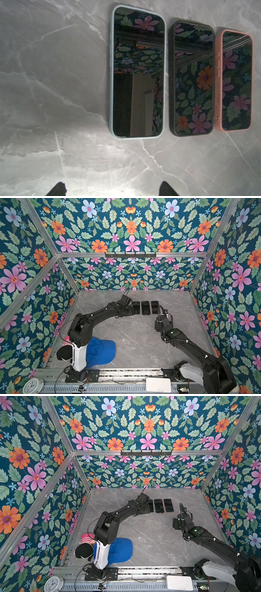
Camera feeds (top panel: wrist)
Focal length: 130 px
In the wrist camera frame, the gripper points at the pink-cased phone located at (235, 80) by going up.
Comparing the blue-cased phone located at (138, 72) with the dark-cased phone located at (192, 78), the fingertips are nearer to the blue-cased phone.
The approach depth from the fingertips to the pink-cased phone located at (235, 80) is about 14.7 cm.
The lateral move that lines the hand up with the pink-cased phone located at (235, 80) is 20.1 cm to the right.
